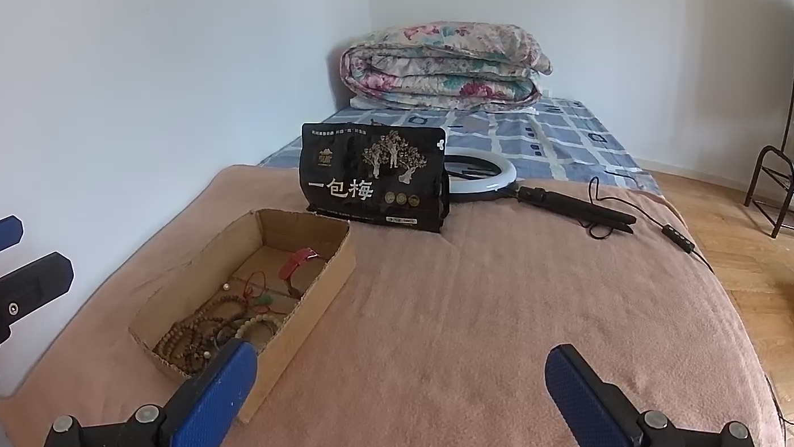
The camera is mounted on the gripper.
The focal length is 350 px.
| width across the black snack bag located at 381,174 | 150 mm |
